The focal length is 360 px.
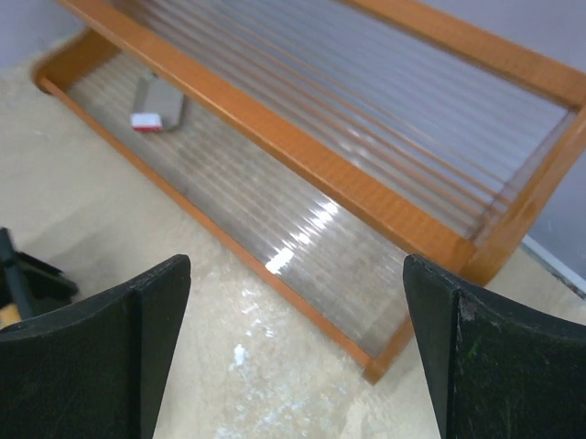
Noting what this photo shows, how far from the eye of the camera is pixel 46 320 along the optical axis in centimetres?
8.3

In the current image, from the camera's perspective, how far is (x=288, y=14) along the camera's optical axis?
289 millimetres

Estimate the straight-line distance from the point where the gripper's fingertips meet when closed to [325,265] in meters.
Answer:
0.177

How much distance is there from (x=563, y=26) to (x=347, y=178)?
33.3 centimetres

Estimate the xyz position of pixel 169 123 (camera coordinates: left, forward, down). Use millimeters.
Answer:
(142, 393, -110)

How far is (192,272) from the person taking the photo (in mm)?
328

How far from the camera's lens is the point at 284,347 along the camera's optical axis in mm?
295

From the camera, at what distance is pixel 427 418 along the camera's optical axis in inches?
10.56

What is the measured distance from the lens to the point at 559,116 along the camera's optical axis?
0.633ft

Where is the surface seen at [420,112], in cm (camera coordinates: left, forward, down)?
(-9.3, 27.4, -8.6)

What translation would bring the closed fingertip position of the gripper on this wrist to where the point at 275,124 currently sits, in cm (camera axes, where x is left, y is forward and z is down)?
(1.2, 4.3, -6.9)

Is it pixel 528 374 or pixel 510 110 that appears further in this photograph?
pixel 510 110

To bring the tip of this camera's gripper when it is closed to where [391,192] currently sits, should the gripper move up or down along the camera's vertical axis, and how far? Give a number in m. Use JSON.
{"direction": "up", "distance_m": 0.031}

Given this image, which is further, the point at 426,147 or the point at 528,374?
the point at 426,147

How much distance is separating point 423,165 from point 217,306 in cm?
20.5

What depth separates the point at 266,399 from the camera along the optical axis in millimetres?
280

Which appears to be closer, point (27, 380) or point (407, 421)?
point (27, 380)

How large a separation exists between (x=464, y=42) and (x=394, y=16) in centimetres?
4.9

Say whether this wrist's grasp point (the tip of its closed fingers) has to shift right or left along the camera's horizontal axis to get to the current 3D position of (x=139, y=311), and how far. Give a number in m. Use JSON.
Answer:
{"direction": "left", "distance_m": 0.044}

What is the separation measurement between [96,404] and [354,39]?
0.912ft

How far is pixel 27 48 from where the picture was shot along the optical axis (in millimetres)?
473

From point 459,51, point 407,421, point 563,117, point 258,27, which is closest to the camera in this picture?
point 563,117

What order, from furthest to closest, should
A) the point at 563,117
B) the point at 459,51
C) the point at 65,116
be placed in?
the point at 65,116
the point at 459,51
the point at 563,117

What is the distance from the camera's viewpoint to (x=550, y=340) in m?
0.063

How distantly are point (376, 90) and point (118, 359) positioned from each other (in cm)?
26.9

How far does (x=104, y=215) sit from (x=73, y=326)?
12.62 inches

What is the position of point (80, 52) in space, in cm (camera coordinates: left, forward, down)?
(26.5, 42.9, -20.8)
